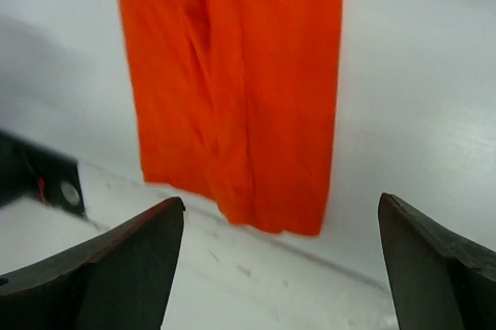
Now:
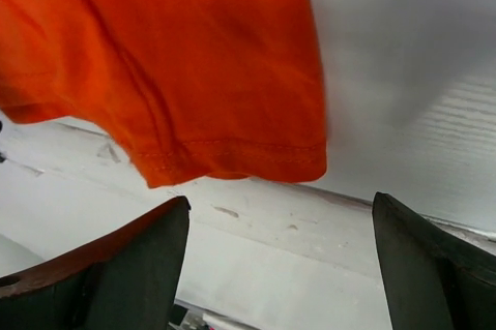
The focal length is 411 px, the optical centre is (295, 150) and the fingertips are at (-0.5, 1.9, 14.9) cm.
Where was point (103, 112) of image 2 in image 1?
[222, 184]
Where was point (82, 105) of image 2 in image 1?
[213, 181]
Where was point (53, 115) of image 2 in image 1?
[173, 183]
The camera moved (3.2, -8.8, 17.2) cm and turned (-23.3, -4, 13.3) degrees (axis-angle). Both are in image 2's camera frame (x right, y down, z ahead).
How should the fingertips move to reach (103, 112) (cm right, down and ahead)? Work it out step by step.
Match in image 1: (222, 184)
Lens distortion: small
Without the rotation = (222, 184) rotated by (23.3, 4, -13.3) degrees = (239, 28)
Parallax in x = 239 − 103 = 136 px
Pixels from centre = 239 − 295 = -56 px
Depth = (focal length × move right − pixels from centre × move ahead) / parallax = (411 × 3.2 − (-56) × 17.2) / 136 = (1315.2 − (-963.2)) / 136 = 2278.4 / 136 = 16.8 cm
Right of the camera = (x − centre x) × depth / focal length = (103 − 295) × 16.8 / 411 = -7.8 cm
Down from the camera = (y − centre y) × depth / focal length = (112 − 150) × 16.8 / 411 = -1.6 cm
Offset = (right, down, depth) − fingertips = (-7.8, -1.6, 16.8) − (-0.5, 1.9, 14.9) = (-7.3, -3.5, 1.9) cm
Is that point where the fingertips would close? no
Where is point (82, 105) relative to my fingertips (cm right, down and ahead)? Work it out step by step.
Match in image 1: (213, 181)
Lens distortion: small
Without the rotation = (213, 181) rotated by (23.3, 4, -13.3) degrees = (229, 27)
Parallax in x = 229 − 82 = 147 px
Pixels from centre = 229 − 295 = -66 px
Depth = (focal length × move right − pixels from centre × move ahead) / parallax = (411 × 3.2 − (-66) × 17.2) / 147 = (1315.2 − (-1135.2)) / 147 = 2450.4 / 147 = 16.7 cm
Right of the camera = (x − centre x) × depth / focal length = (82 − 295) × 16.7 / 411 = -8.7 cm
Down from the camera = (y − centre y) × depth / focal length = (105 − 150) × 16.7 / 411 = -1.8 cm
Offset = (right, down, depth) − fingertips = (-8.7, -1.8, 16.7) − (-0.5, 1.9, 14.9) = (-8.2, -3.7, 1.8) cm
Is that point where the fingertips would close? no
